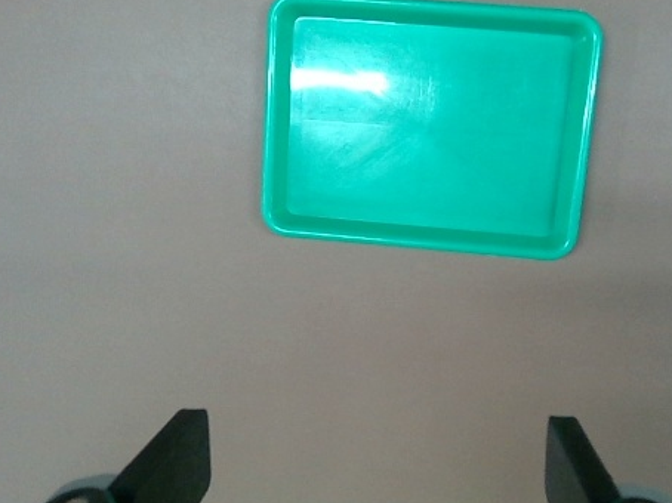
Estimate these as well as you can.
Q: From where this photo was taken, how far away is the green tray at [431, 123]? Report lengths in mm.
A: Roughly 613 millimeters.
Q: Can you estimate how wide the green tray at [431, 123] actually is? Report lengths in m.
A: Close to 0.340 meters.
